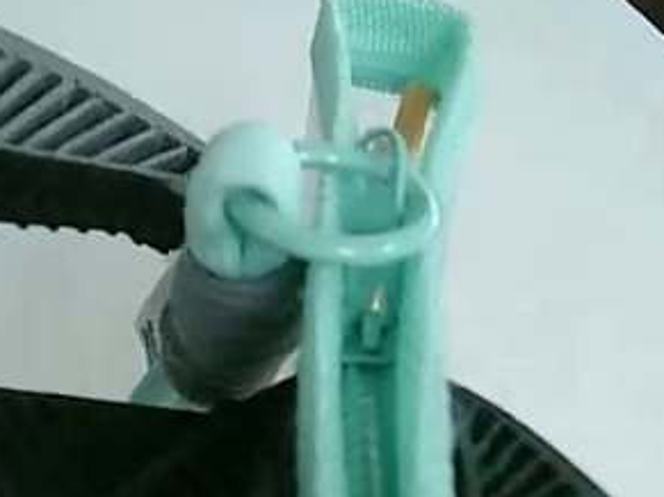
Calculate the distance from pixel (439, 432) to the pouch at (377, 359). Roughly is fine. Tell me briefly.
About 0.01 metres.
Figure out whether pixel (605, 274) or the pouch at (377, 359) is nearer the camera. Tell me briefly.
Should be the pouch at (377, 359).
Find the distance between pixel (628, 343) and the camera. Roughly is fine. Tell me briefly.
0.35 metres.
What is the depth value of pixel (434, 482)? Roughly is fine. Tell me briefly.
Around 0.11 metres.
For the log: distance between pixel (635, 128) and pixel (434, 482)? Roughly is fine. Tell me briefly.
Straight line: 0.32 metres.
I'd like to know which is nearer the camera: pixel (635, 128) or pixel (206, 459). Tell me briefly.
Pixel (206, 459) is the nearer one.
